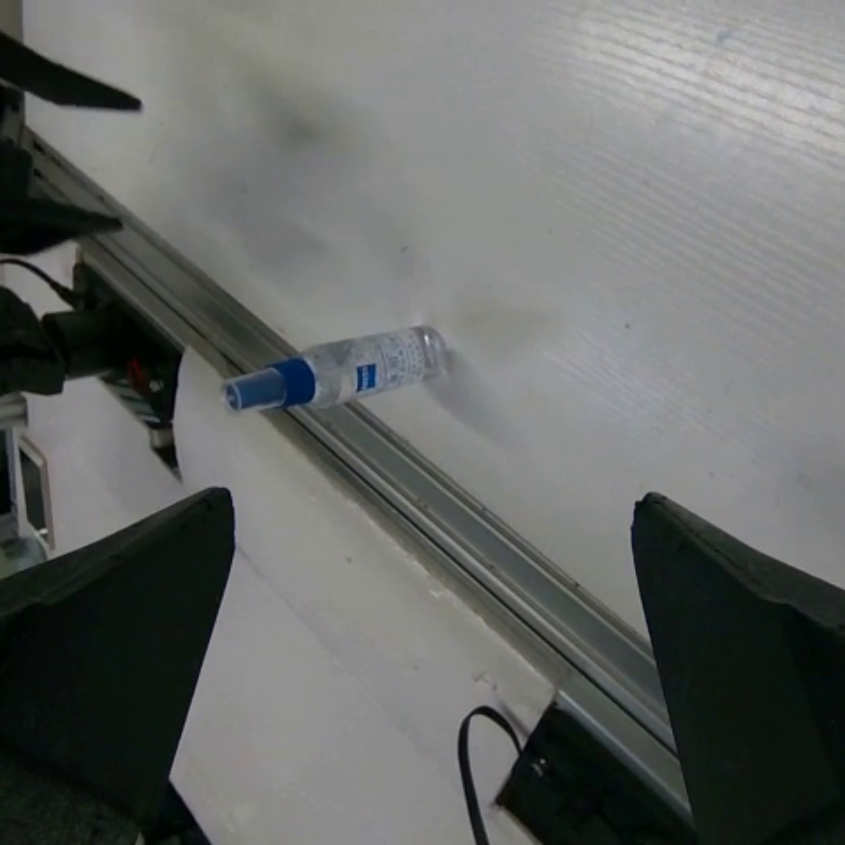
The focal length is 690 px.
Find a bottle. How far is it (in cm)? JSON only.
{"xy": [330, 374], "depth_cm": 34.0}
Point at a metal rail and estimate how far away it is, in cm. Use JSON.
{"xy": [569, 634], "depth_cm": 38.5}
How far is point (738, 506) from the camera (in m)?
0.301
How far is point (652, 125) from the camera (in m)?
0.289
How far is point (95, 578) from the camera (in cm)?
9.4
